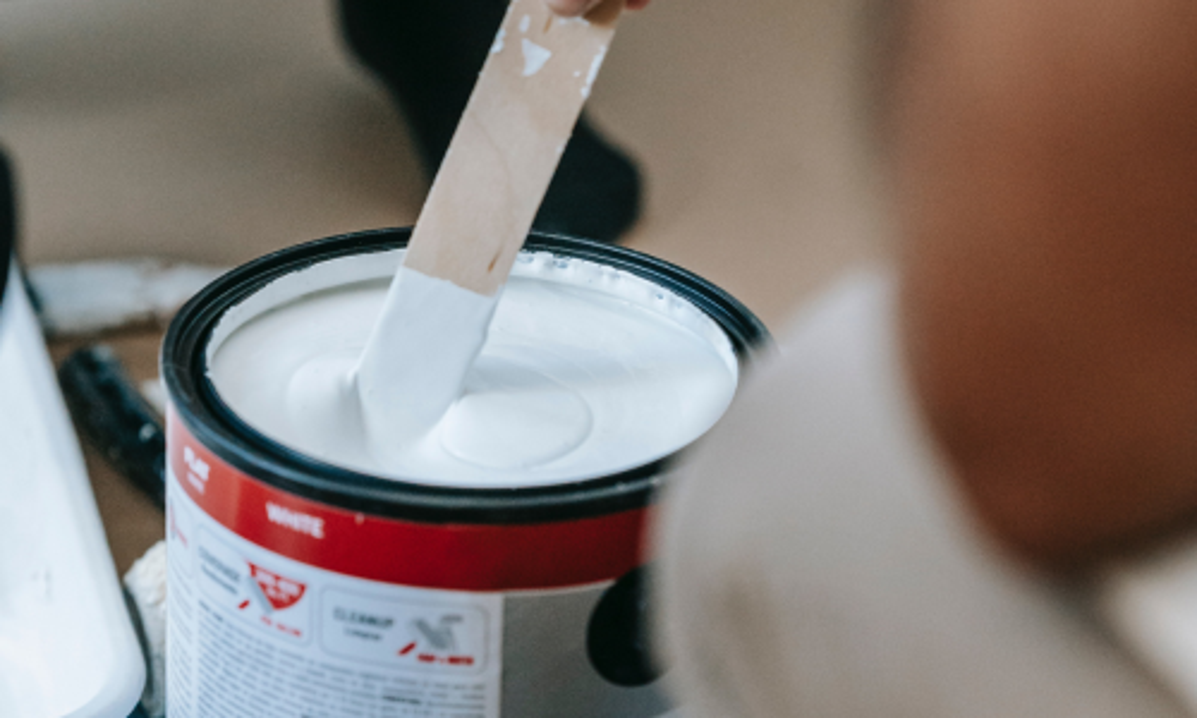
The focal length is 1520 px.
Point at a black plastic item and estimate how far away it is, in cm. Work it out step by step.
Pixel: (389, 491)
Edges: (173, 396), (767, 343)
Span in pixels = sqrt((767 - 173)^2 + (396 - 343)^2) = 596 px
Actual span: about 16.8 cm
Depth = focal length * actual span / span in pixels = 1520 * 16.8 / 596 = 42.8 cm
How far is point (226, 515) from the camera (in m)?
0.440
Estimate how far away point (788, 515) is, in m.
0.311
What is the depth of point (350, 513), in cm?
41.5
